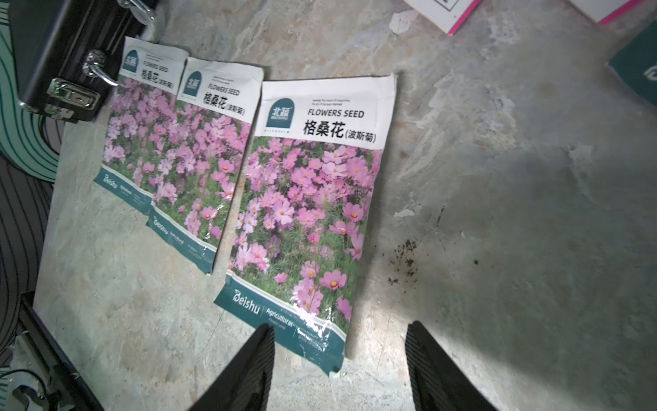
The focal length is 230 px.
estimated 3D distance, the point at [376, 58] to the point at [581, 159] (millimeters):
118
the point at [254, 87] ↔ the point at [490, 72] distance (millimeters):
166
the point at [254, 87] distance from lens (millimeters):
191
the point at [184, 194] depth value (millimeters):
223
